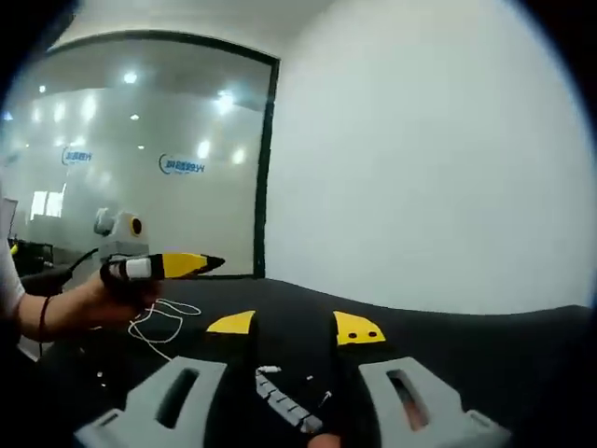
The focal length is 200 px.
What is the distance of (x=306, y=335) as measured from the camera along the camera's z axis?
31.1cm

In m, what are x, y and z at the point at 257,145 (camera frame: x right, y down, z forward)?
(-0.230, -0.456, 1.082)

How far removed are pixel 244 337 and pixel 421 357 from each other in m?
0.257

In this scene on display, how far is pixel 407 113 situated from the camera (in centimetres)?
41.9

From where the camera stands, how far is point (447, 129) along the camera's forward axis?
1.079 feet

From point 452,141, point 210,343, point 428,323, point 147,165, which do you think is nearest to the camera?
point 210,343

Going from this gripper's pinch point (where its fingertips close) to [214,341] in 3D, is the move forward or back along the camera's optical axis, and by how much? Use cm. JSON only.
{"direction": "back", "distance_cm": 5.6}

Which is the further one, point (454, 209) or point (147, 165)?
point (147, 165)

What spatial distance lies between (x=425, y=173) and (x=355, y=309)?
0.374 m

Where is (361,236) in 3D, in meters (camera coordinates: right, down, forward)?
(0.181, 0.039, 0.537)

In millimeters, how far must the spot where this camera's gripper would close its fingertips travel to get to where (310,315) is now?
327

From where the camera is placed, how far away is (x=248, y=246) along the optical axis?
3.337 feet

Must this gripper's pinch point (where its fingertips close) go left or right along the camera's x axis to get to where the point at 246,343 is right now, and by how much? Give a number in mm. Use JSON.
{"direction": "left", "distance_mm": 34}

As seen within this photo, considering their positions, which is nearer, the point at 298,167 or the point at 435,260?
the point at 435,260

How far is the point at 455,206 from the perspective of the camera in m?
0.324

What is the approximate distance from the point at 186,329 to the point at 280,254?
611 millimetres

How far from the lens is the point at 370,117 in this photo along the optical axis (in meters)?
0.522

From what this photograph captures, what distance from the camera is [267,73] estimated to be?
116.2cm

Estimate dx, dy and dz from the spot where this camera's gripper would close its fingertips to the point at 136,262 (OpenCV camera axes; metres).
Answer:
(-0.169, -0.016, 0.016)

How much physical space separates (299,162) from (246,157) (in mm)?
386

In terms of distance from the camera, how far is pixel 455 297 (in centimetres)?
30.0

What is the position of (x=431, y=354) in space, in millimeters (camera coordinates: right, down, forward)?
(188, 184, 182)

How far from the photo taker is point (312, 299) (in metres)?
0.566

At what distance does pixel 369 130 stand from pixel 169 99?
1.058 meters

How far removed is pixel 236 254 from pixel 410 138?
2.979 ft

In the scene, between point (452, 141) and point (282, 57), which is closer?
point (452, 141)

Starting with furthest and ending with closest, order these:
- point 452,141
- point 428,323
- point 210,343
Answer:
point 452,141 > point 428,323 > point 210,343
